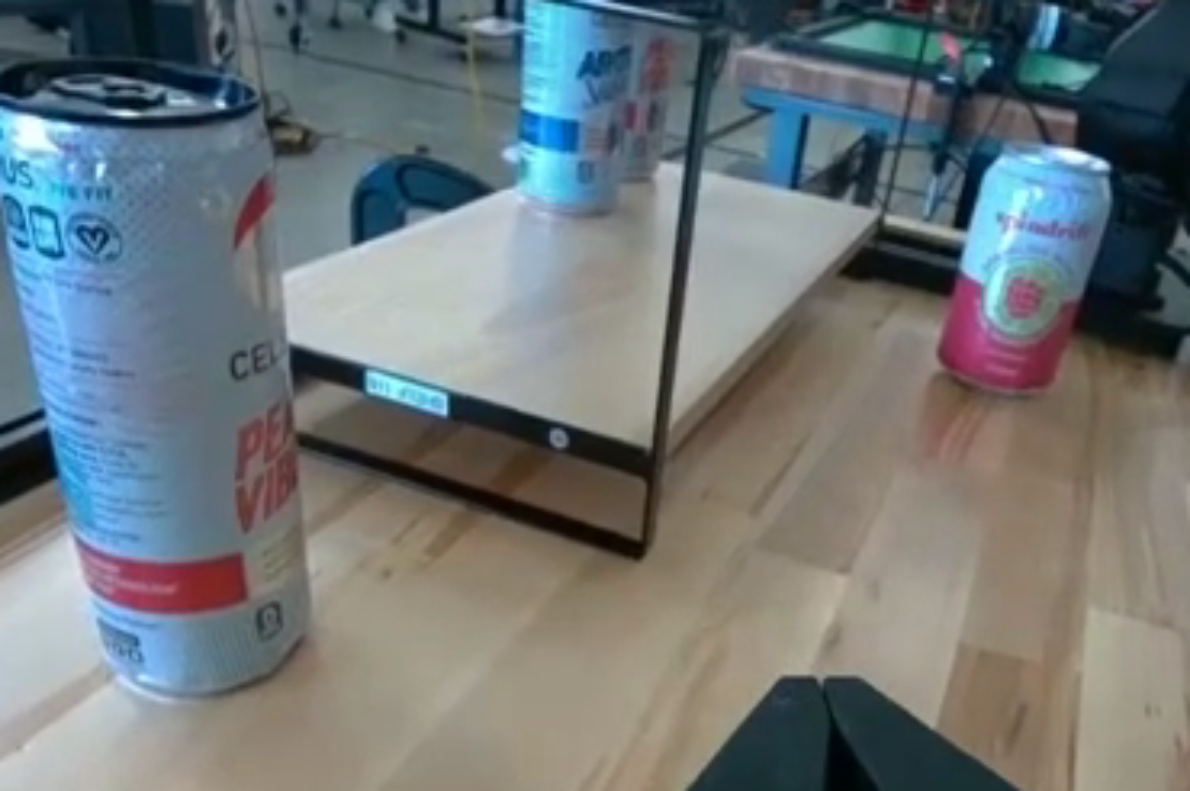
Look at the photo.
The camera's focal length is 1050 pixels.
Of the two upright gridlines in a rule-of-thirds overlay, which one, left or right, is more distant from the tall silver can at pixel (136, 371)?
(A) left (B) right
(B)
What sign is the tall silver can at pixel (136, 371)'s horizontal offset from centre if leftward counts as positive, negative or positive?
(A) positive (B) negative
(A)
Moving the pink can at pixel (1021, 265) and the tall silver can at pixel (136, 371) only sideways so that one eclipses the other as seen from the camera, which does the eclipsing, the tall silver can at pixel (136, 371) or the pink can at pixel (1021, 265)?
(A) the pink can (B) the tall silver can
(B)
